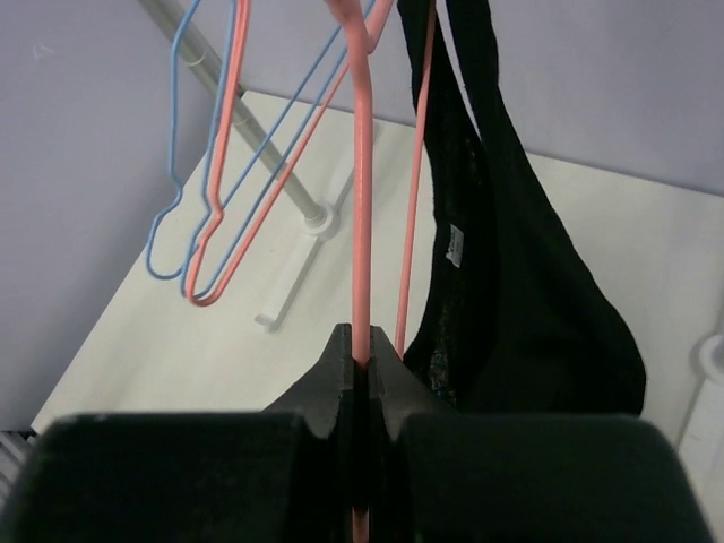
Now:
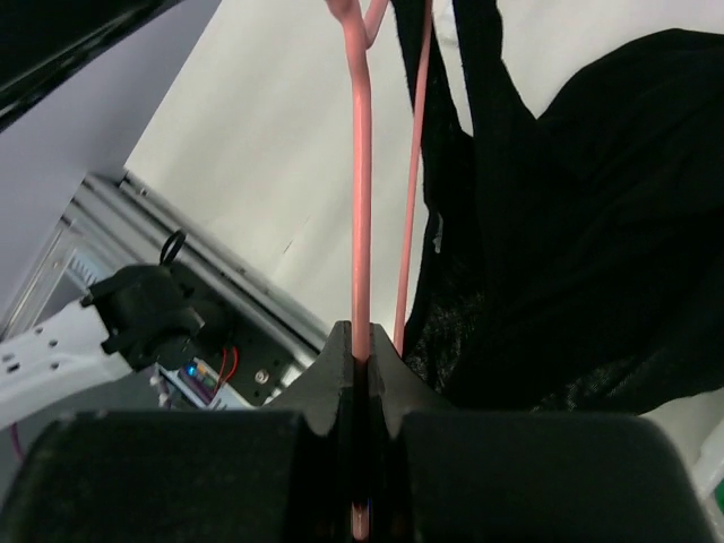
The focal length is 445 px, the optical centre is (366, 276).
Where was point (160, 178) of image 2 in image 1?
hidden
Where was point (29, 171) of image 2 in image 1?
out of view
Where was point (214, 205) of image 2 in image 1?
hidden
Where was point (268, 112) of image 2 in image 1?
[145, 379]
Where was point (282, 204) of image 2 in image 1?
hidden
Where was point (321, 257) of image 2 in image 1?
hidden
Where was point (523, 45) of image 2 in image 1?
[313, 331]
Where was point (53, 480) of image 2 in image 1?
on the gripper
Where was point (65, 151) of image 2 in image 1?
out of view
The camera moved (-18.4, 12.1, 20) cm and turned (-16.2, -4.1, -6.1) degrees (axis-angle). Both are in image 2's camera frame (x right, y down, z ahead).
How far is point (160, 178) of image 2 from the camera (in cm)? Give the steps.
In image 1: hidden, so can't triangulate
Depth by eye ≈ 56.9 cm
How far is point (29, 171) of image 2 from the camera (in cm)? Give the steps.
In image 1: out of view, so can't triangulate
Depth by eye ≈ 55.3 cm
